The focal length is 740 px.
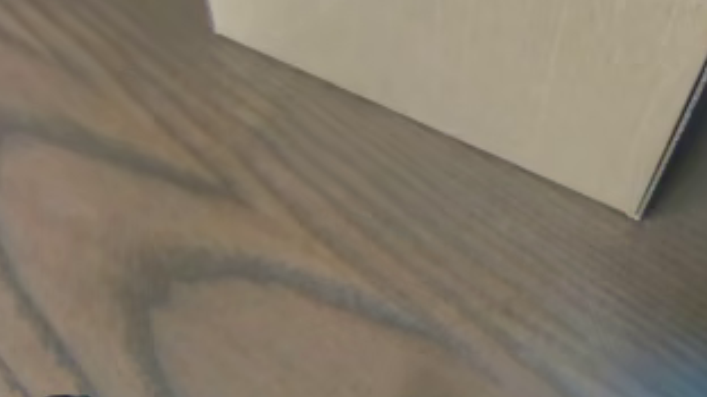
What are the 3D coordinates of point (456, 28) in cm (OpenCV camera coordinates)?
(3.5, -5.8, 24.5)

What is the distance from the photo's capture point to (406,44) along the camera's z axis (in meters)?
0.269

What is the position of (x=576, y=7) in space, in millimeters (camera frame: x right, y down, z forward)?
(67, -57, 212)

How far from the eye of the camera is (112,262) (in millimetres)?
254

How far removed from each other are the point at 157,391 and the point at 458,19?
5.89 inches

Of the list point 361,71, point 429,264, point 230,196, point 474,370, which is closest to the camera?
point 474,370

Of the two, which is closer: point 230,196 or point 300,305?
point 300,305

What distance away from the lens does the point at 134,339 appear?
23.7cm

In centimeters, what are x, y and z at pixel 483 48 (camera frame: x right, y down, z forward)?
(4.4, -5.1, 24.4)

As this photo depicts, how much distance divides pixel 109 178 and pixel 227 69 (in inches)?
2.64

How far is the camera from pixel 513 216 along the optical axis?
26.0 cm

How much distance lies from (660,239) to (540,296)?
52mm

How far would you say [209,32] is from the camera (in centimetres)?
32.4

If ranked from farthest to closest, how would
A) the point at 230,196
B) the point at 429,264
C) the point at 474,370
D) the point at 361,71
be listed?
the point at 361,71, the point at 230,196, the point at 429,264, the point at 474,370

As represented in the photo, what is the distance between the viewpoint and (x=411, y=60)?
27.6cm

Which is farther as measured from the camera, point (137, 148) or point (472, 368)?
point (137, 148)

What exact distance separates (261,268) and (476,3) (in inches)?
4.42

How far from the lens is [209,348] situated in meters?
0.234

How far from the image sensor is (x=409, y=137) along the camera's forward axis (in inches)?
11.21

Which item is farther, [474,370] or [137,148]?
[137,148]

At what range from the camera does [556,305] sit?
238 millimetres

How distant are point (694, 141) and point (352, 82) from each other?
139mm

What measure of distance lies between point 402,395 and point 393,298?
1.31 inches
